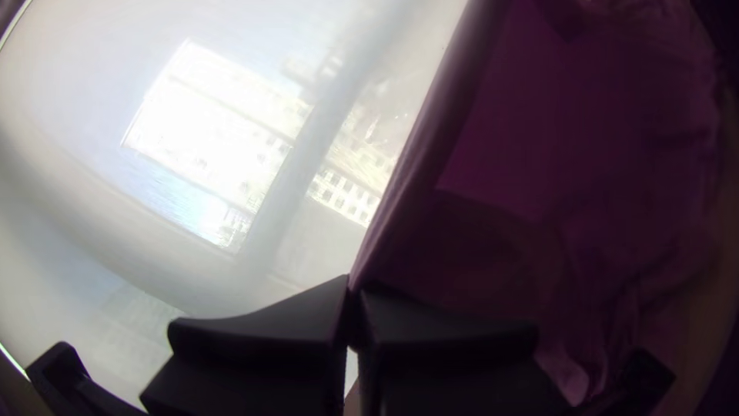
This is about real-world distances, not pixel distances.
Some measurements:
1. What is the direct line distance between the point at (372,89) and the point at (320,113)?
4.6in.
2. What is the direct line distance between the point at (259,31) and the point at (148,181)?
13.4in.
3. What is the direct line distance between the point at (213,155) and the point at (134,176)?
6.3in.
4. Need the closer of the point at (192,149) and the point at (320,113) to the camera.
The point at (192,149).
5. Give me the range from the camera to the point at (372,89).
18.8in.
